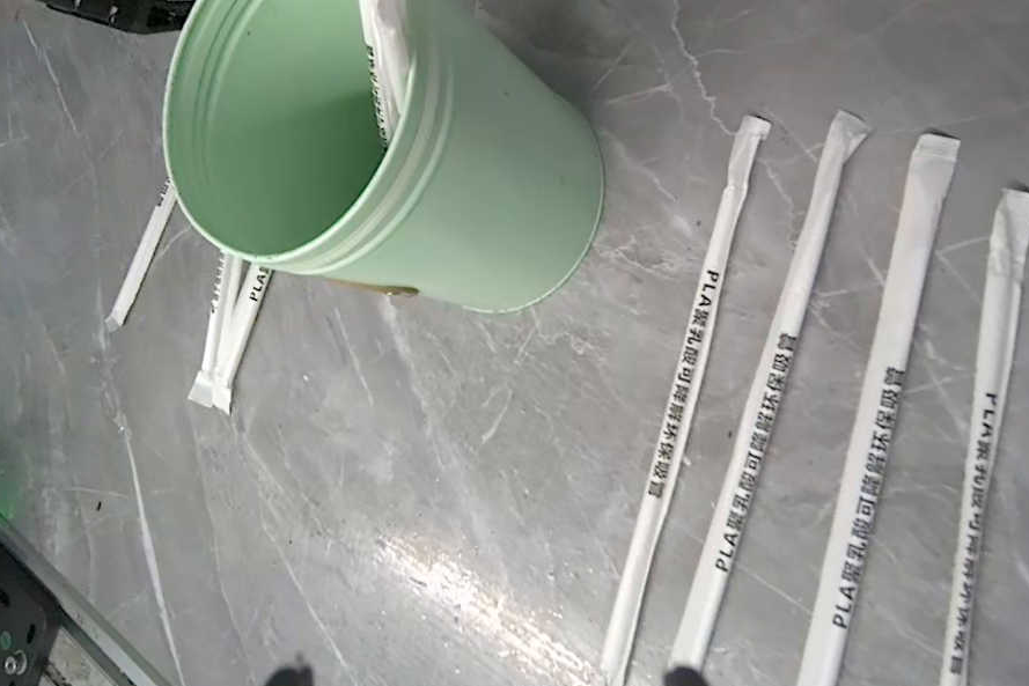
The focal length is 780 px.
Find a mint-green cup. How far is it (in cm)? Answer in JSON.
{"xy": [465, 212], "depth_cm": 25.9}
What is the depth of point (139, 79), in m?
0.52
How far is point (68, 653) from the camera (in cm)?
47.3
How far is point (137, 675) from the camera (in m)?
0.44
